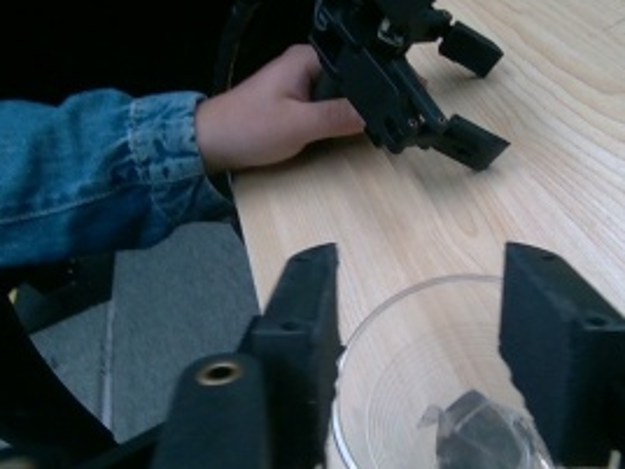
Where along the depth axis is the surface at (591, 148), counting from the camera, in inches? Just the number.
10.8

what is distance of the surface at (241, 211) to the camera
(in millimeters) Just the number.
355

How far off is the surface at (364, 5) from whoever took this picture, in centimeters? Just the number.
26.0

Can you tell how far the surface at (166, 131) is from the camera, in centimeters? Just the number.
32.5

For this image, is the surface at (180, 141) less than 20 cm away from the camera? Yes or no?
No.

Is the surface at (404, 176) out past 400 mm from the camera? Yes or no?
No.

